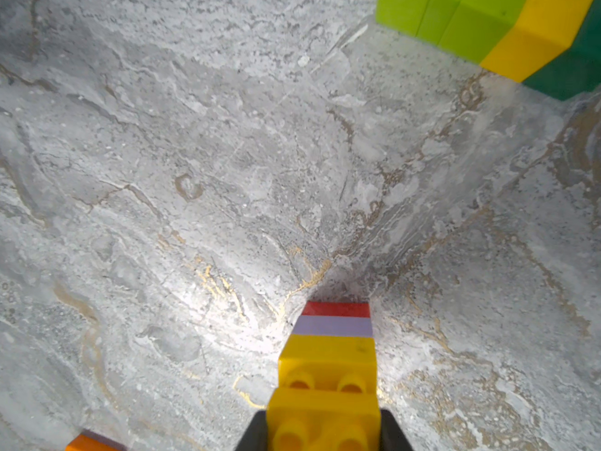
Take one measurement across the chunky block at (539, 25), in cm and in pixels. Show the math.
True size ≈ 1.9 cm
Endpoints: (520, 13), (570, 46)
Size in pixels = √((570 − 520)² + (46 − 13)²) = 60 px
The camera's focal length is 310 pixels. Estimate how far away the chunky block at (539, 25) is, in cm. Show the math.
Depth = focal length × true size ÷ size in pixels = 310 × 1.9 ÷ 60 = 9.8 cm
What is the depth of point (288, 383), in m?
0.094
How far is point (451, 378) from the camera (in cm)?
15.3
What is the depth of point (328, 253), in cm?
14.9
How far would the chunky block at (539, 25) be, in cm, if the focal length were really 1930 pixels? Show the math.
Depth = focal length × true size ÷ size in pixels = 1930 × 1.9 ÷ 60 = 61.1 cm
